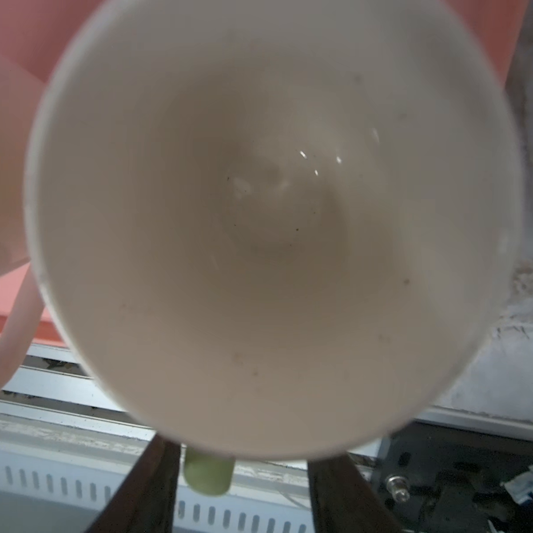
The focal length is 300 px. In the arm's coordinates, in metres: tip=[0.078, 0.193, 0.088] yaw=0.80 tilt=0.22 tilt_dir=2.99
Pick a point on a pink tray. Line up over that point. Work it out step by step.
Pink tray: pixel (26, 28)
Where the gripper would land: (263, 319)
Offset right in the image ≈ -0.114 m
Offset up in the image ≈ 0.133 m
Image right, in the arm's axes = (cos(yaw), sin(yaw)) = (cos(0.80), sin(0.80)) = (0.697, 0.717)
Image up, in the arm's axes = (-sin(yaw), cos(yaw)) = (-0.717, 0.697)
Move = offset right · image right + offset up · image up = -0.114 · (0.697, 0.717) + 0.133 · (-0.717, 0.697) = (-0.175, 0.011) m
Goal = tip + move = (0.078, 0.193) + (-0.175, 0.011) = (-0.097, 0.204) m
Length of the move = √((-0.175)² + 0.011²) = 0.175 m
Lined up before moving (within 0.02 m)? 0.175 ≥ 0.02, so no
